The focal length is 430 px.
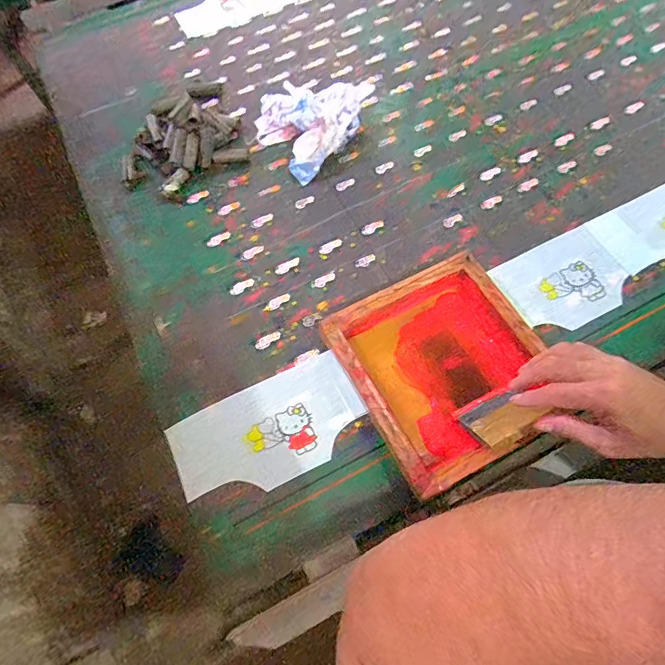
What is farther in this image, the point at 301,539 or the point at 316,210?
the point at 316,210

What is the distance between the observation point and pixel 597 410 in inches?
15.55

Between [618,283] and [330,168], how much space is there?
487mm

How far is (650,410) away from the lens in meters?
0.38

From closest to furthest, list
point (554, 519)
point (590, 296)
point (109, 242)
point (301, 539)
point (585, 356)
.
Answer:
point (554, 519), point (585, 356), point (301, 539), point (590, 296), point (109, 242)

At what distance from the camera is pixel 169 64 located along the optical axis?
91.5 centimetres

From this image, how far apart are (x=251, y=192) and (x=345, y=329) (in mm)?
328

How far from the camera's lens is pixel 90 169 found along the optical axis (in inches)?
30.51

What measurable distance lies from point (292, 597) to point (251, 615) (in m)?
0.05

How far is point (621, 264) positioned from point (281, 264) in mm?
506

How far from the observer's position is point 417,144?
76.0 cm

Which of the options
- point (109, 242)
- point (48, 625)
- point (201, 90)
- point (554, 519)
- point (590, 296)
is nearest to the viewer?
point (554, 519)

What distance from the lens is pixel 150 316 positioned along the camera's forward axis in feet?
2.12

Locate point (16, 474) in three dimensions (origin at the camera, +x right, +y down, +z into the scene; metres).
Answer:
(-0.879, 0.396, 1.188)

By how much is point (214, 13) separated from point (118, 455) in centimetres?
135.2

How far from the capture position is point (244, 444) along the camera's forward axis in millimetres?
556

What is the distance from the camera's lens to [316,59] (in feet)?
2.87

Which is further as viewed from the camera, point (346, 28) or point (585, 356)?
point (346, 28)

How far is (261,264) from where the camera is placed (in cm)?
67.0

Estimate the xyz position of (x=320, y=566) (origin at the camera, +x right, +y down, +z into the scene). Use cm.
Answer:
(-1.4, 27.9, 50.9)

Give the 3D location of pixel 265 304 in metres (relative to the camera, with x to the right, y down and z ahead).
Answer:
(-0.100, -0.041, 0.637)

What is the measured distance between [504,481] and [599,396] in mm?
155

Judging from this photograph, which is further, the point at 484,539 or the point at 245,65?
the point at 245,65
